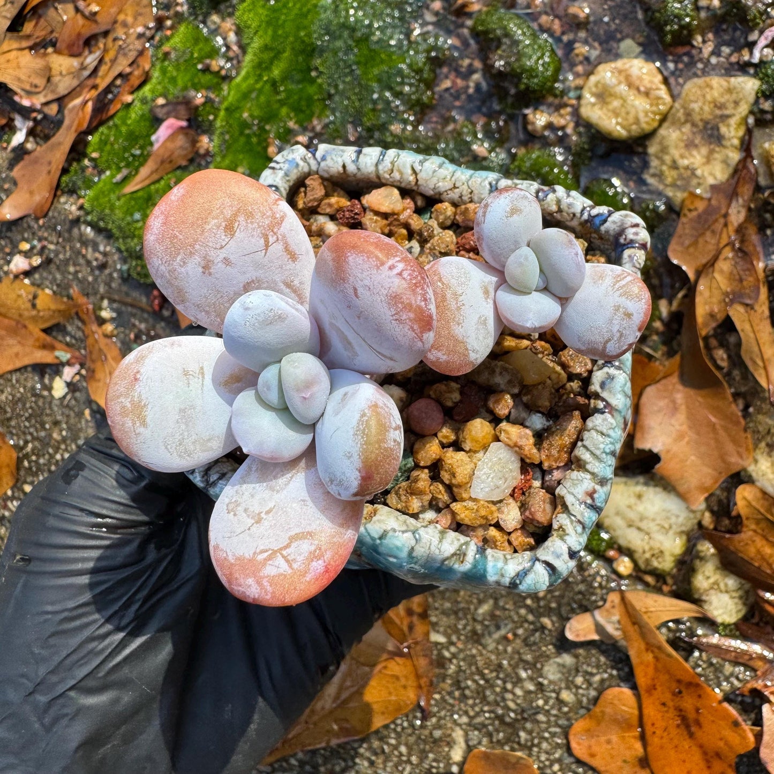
Give the depth of the spot at pixel (479,634) relative to the camera. In centimeters, please. Just the number.
Answer: 28.4
Give the depth of the succulent rosette @ (274,377) relative to the camera. In centimeters, please. Just the number.
Answer: 16.5
Give the depth of the square ceramic pot @ (603,389) relative to the camera. In centimeters, please. Just the number.
Answer: 18.9
Give the depth of the spot at pixel (242,499) relative to the camera. In centimeters, please. Just the number.
Answer: 17.2
Give the depth of the white stone @ (496,473) relative to the camera. In centimeters, please. Just the number.
Answer: 19.0
Give the depth of the small stone @ (624,98) relative to the camera. In centimeters, please. Just the number.
Answer: 25.4
